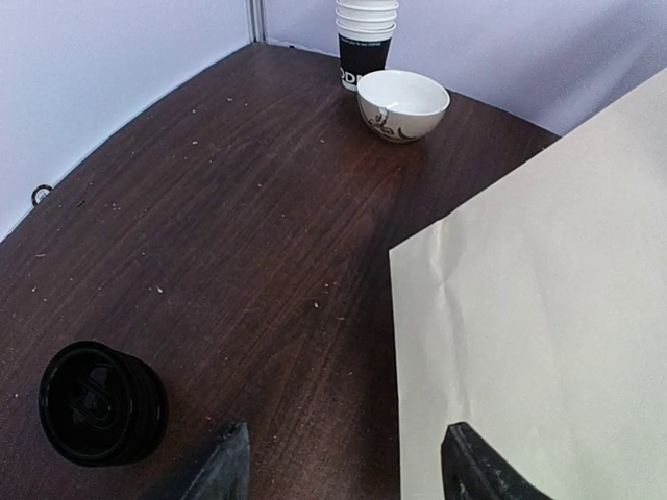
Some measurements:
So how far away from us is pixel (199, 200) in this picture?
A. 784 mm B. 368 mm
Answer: B
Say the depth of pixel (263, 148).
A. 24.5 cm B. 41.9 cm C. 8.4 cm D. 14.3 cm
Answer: B
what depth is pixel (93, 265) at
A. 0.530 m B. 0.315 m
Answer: B
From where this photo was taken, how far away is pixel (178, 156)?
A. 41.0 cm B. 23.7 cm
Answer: A
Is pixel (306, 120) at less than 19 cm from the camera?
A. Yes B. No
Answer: B
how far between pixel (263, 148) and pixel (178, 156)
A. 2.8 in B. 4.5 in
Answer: B
